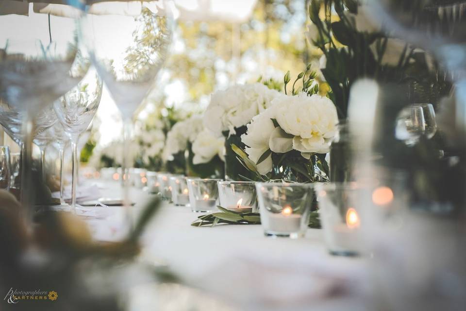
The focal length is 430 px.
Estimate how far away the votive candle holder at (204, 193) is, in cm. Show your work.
Endpoints: (202, 178), (202, 212)
Real size ≈ 7.8 cm
Apparent size = 212 − 178 = 34 px
Depth = focal length × real size ÷ apparent size = 430 × 7.8 ÷ 34 = 98.6 cm
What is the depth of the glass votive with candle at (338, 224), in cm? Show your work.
Endpoints: (334, 183), (345, 255)
Real size ≈ 7.8 cm
Apparent size = √((345 − 334)² + (255 − 183)²) = 73 px
Depth = focal length × real size ÷ apparent size = 430 × 7.8 ÷ 73 = 45.9 cm
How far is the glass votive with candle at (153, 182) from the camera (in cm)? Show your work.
Endpoints: (151, 171), (153, 194)
Real size ≈ 8.7 cm
Apparent size = √((153 − 151)² + (194 − 171)²) = 23 px
Depth = focal length × real size ÷ apparent size = 430 × 8.7 ÷ 23 = 162.7 cm
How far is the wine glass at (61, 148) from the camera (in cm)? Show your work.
Endpoints: (54, 123), (64, 203)
Real size ≈ 24.7 cm
Apparent size = √((64 − 54)² + (203 − 123)²) = 81 px
Depth = focal length × real size ÷ apparent size = 430 × 24.7 ÷ 81 = 131.1 cm
